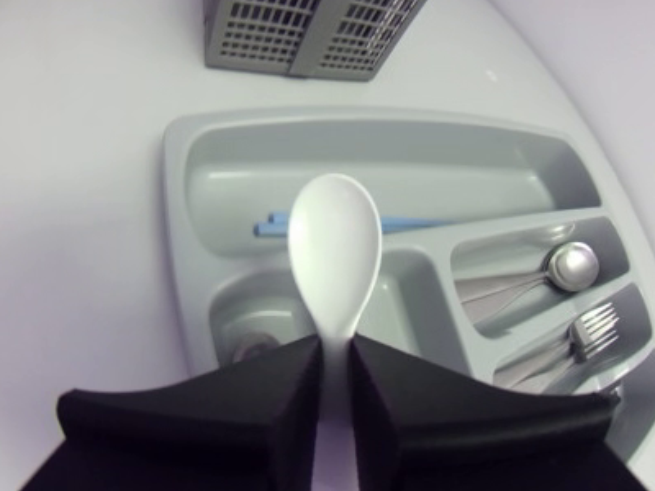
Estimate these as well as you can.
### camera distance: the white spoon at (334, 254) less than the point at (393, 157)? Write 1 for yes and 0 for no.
1

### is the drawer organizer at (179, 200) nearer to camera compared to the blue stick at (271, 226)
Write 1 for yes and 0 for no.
1

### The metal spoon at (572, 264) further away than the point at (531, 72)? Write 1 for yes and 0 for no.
0

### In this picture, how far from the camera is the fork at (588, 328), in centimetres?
25.6 cm.

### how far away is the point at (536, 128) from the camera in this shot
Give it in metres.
0.277 m from the camera.

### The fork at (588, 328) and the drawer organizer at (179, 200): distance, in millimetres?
About 319 mm apart.

